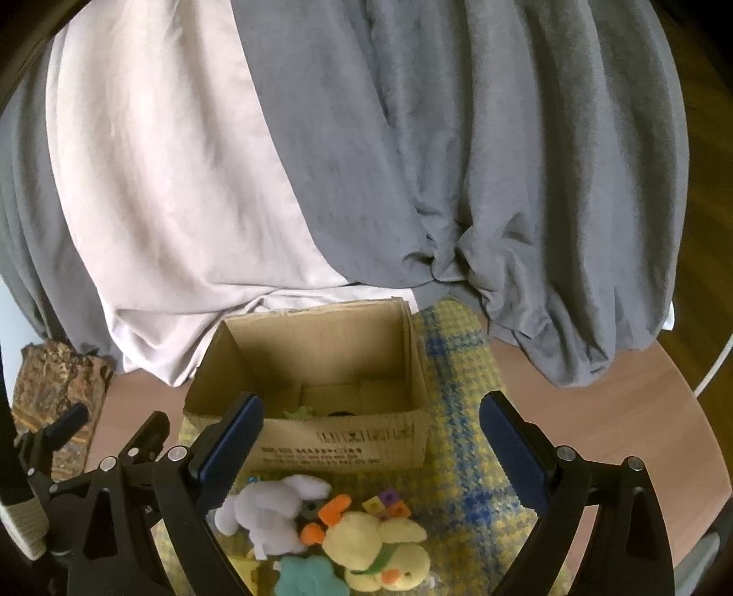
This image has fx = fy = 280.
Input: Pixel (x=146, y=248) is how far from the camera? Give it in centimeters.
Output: 31.6 centimeters
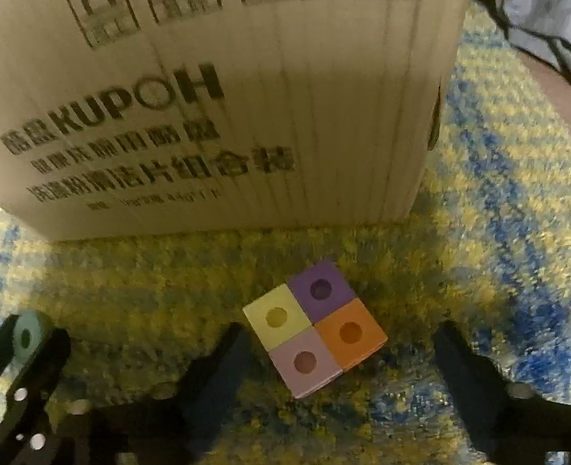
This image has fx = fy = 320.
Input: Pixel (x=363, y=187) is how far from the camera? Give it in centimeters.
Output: 11.7 centimeters
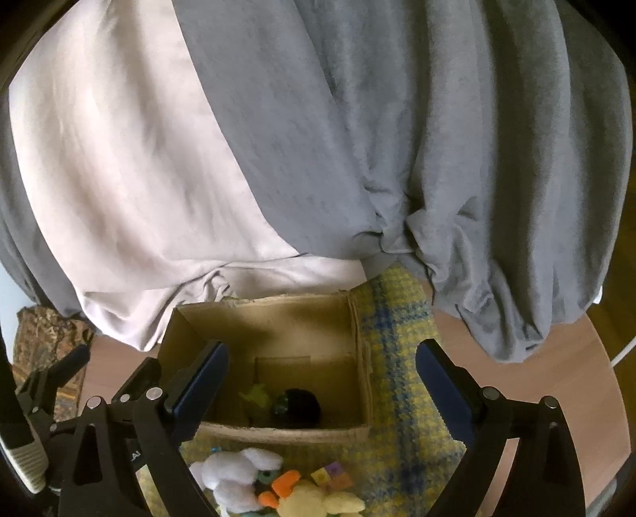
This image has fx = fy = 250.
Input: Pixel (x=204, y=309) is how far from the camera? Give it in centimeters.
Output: 28.3 centimeters
